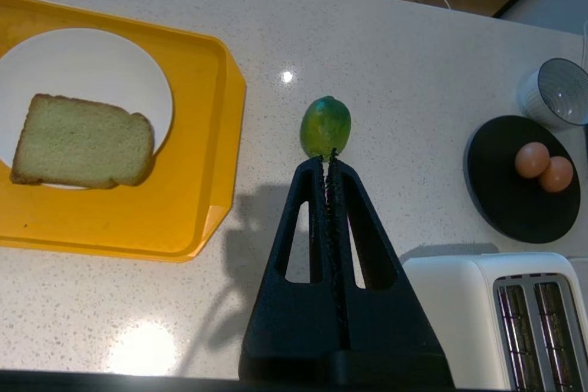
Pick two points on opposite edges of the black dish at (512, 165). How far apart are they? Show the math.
True span ≈ 20.4 cm
Opposite edges: (484, 123), (560, 238)
Span in the image = √((560 - 484)² + (238 - 123)²) = 138 px
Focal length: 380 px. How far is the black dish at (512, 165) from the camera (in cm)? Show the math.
Depth = focal length × true span / span in the image = 380 × 20.4 / 138 = 56.2 cm
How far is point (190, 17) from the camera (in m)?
0.52
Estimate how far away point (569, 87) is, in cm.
61.0
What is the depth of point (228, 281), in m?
0.45
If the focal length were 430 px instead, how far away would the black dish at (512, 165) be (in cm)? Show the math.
Depth = focal length × true span / span in the image = 430 × 20.4 / 138 = 63.6 cm
